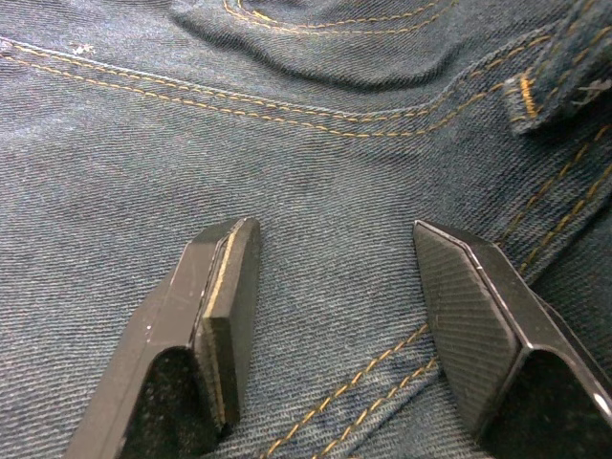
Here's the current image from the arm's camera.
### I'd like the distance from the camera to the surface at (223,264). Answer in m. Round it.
About 0.07 meters.

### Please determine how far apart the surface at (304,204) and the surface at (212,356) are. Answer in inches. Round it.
About 2 inches.

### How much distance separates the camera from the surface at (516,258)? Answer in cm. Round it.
About 8 centimeters.

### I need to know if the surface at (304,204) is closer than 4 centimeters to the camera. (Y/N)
N.

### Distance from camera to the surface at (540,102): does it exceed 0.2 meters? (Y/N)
N.

